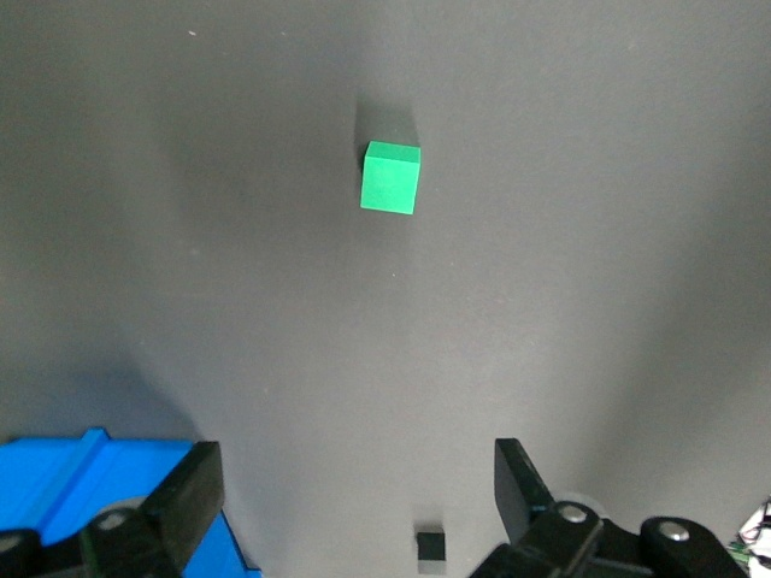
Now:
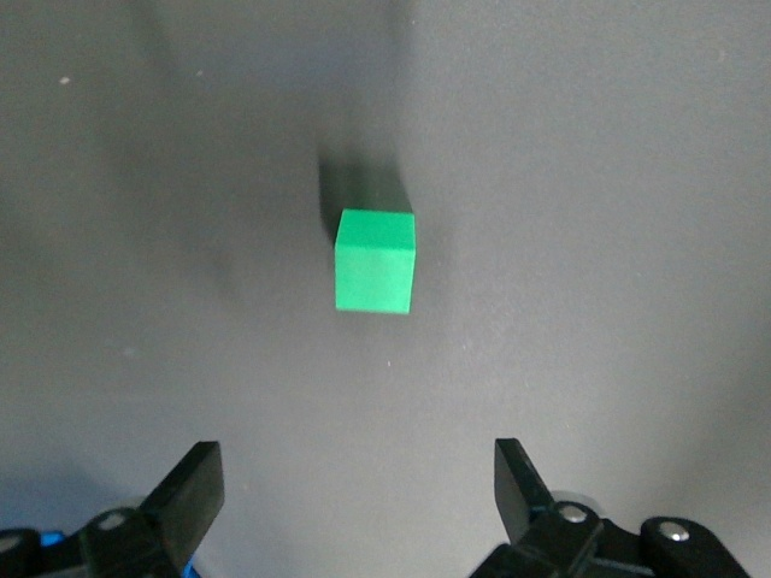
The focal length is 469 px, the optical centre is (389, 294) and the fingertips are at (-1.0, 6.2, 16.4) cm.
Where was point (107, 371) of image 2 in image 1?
[174, 269]
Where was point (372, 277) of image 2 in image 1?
[388, 187]
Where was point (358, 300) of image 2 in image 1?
[377, 202]
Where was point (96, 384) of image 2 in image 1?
[163, 280]
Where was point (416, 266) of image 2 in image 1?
[419, 185]
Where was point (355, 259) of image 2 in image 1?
[377, 172]
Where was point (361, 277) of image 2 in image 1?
[380, 186]
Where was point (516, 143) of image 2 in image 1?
[494, 98]
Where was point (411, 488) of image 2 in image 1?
[403, 400]
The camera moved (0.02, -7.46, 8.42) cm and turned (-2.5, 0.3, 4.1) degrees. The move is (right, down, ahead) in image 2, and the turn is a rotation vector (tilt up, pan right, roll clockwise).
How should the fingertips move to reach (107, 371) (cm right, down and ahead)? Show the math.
Same point in image 1: (174, 269)
Lens distortion: small
Corrected for the turn = (174, 269) rotated by (2.5, -0.3, -4.1) degrees = (168, 264)
Parallax in y = 264 - 371 = -107 px
Pixels from centre = 264 - 294 = -30 px
Depth = (focal length * move down - pixels from centre * move ahead) / parallax = (469 * (-7.46) - (-30) * 8.42) / (-107) = (-3498.74 - (-252.6)) / (-107) = -3246.14 / (-107) = 30.3 cm
Right of the camera: about -18.4 cm
Down from the camera: about 5.1 cm
From the fingertips = (right, down, depth) - fingertips = (-18.4, 5.1, 30.3) - (-1.0, 6.2, 16.4) = (-17.4, -1.1, 13.9) cm
Would closing now pinch that exact spot? no
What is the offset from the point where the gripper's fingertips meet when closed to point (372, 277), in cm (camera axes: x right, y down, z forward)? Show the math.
Same point in image 1: (388, 187)
Lens distortion: small
Corrected for the turn = (388, 187) rotated by (2.5, -0.3, -4.1) degrees = (377, 166)
Parallax in y = 166 - 277 = -111 px
Pixels from centre = 166 - 294 = -128 px
Depth = (focal length * move down - pixels from centre * move ahead) / parallax = (469 * (-7.46) - (-128) * 8.42) / (-111) = (-3498.74 - (-1077.76)) / (-111) = -2420.98 / (-111) = 21.8 cm
Right of the camera = (x - centre x) * depth / focal length = (372 - 389) * 21.8 / 469 = -0.8 cm
Down from the camera = (y - centre y) * depth / focal length = (277 - 294) * 21.8 / 469 = -0.8 cm
From the fingertips = (right, down, depth) - fingertips = (-0.8, -0.8, 21.8) - (-1.0, 6.2, 16.4) = (0.2, -7.0, 5.4) cm
Would closing now pinch that exact spot? no
